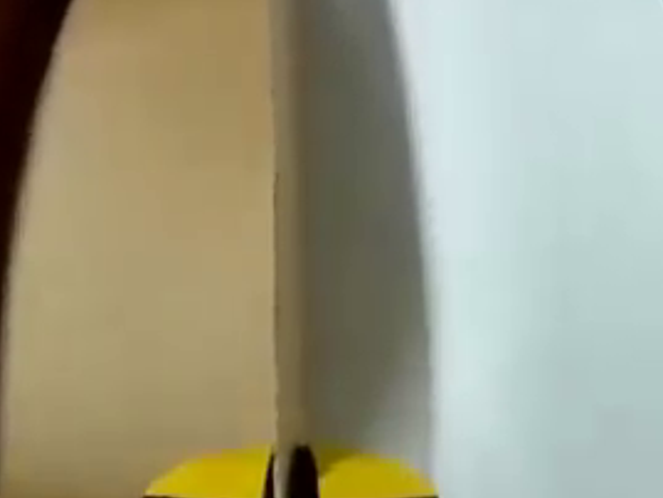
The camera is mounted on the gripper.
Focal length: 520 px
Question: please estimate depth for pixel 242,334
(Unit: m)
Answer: Roughly 0.169 meters.

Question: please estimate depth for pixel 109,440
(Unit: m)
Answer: Roughly 0.163 meters.

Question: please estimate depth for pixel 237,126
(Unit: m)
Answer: Roughly 0.190 meters.

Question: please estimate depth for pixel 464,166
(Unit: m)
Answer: Roughly 0.181 meters.

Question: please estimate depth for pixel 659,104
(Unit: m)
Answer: Roughly 0.178 meters.

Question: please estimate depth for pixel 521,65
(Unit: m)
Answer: Roughly 0.189 meters.

